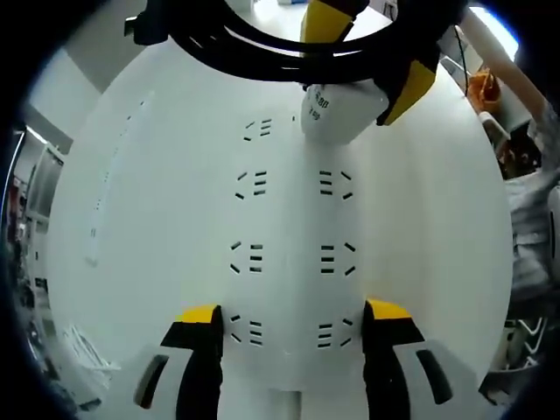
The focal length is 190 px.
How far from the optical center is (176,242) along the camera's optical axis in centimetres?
13.6

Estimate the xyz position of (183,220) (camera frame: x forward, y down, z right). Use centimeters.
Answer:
(14.0, 0.0, -9.0)

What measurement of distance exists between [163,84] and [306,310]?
387mm

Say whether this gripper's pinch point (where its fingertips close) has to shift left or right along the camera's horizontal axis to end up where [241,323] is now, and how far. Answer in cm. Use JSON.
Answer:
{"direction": "left", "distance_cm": 2.9}

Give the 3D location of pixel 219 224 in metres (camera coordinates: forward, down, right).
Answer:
(0.132, 0.004, -0.052)

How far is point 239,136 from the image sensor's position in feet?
0.496

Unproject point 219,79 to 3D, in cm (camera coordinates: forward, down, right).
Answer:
(18.2, -18.8, -9.3)

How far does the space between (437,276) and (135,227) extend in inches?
11.51

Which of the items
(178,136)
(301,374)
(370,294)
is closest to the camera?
(301,374)

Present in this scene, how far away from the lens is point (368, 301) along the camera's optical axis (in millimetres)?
103

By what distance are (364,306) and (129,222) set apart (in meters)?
0.231

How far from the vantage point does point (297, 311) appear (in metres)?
0.107

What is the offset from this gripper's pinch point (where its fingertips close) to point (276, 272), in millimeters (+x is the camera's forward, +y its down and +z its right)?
(-9, -16, -5)

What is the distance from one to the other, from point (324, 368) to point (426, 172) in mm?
188

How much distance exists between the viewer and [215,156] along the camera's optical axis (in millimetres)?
149

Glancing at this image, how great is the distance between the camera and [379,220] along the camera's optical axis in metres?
0.130

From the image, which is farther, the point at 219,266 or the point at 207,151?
the point at 207,151

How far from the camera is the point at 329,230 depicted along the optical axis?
120mm

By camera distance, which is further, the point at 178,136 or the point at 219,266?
the point at 178,136

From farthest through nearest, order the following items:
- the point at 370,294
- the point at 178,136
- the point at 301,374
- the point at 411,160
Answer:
the point at 178,136
the point at 411,160
the point at 370,294
the point at 301,374

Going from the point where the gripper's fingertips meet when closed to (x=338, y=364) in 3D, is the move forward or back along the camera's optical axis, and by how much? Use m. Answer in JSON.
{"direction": "back", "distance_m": 0.029}

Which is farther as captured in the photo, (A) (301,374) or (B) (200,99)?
(B) (200,99)

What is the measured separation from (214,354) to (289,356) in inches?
2.34

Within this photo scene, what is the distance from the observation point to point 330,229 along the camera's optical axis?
0.121 m

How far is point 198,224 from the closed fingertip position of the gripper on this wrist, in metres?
0.085

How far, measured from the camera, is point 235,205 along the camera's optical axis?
133 mm

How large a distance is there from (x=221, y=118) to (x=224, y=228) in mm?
117
